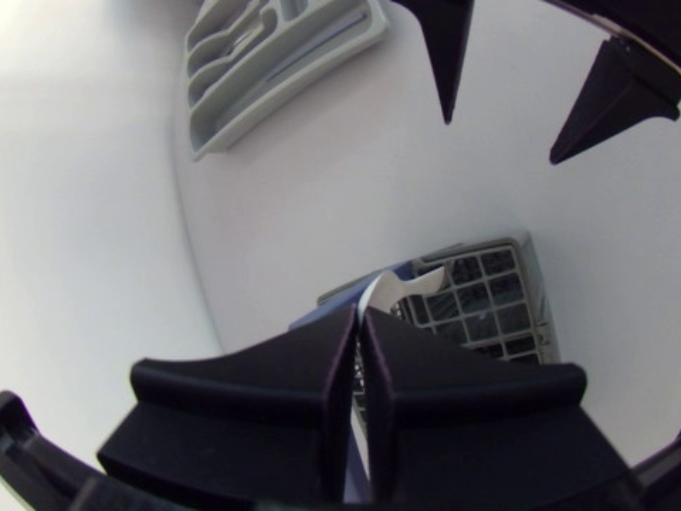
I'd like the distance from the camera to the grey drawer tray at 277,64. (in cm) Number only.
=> 38.8
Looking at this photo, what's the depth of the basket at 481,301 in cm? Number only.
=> 16.4
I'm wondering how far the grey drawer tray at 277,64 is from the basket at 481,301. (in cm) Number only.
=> 40.4
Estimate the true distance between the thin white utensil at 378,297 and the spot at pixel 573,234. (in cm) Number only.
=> 20.9
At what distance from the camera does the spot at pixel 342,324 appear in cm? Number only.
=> 8.5
